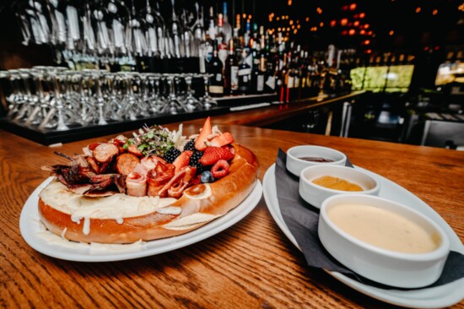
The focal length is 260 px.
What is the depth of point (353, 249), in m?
0.213
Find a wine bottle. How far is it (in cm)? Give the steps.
Pixel: (231, 71)
Opposite edges: (231, 94), (232, 39)
Span in the image = √((232 − 231)² + (94 − 39)²) = 55 px
Real span ≈ 26.7 cm
Distance from the camera = focal length × real span / span in the image = 260 × 26.7 / 55 = 126.2 cm
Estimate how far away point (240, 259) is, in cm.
26.0
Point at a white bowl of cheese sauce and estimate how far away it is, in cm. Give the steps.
Pixel: (382, 240)
Opposite edges: (320, 214), (443, 265)
Span in the image = √((443 − 320)² + (265 − 214)²) = 133 px
Real span ≈ 11.9 cm
Distance from the camera = focal length × real span / span in the image = 260 × 11.9 / 133 = 23.3 cm
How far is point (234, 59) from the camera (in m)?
1.272
